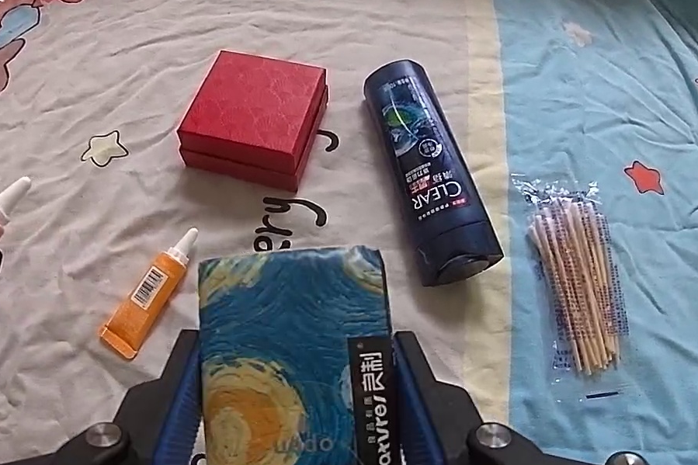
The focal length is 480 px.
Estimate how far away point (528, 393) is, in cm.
21.2
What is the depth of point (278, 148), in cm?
24.4
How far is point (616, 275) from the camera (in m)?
0.23
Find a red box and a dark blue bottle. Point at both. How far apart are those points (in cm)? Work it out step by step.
Red box: at (253, 118), depth ≈ 25.3 cm
Dark blue bottle: at (451, 234), depth ≈ 22.5 cm
Difference across the image ≈ 11.7 cm
Depth difference = 25.3 - 22.5 = 2.8 cm
Distance = √(difference across the image² + depth difference²) = √(11.7² + 2.8²) = 12.0 cm
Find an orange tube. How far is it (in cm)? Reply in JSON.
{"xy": [128, 328], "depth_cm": 23.0}
